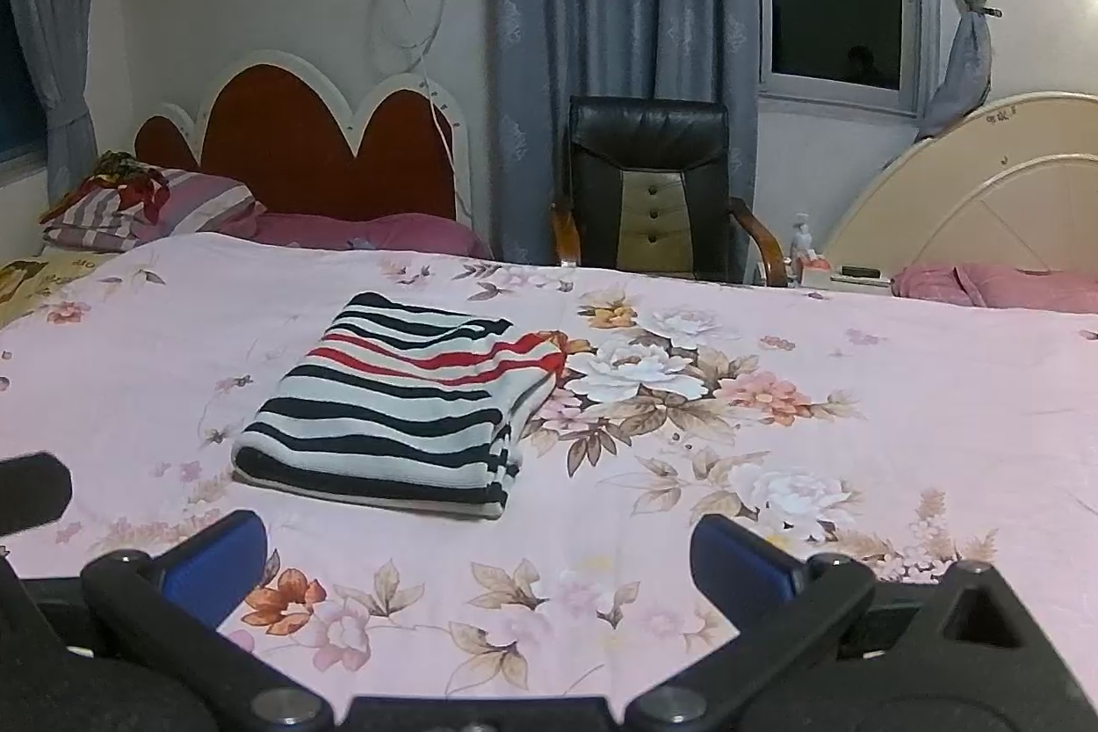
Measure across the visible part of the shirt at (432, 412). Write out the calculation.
Real span: about 21.1 cm
Edge pixels: (280, 381), (524, 432)
Span in pixels = sqrt((524 - 280)^2 + (432 - 381)^2) = 249 px
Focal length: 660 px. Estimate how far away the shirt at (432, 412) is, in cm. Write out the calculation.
Depth = focal length * real span / span in pixels = 660 * 21.1 / 249 = 55.9 cm
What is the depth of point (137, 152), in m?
2.167
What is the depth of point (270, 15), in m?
1.898
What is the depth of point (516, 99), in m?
1.773
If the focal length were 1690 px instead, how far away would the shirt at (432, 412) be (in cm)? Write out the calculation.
Depth = focal length * real span / span in pixels = 1690 * 21.1 / 249 = 143.2 cm
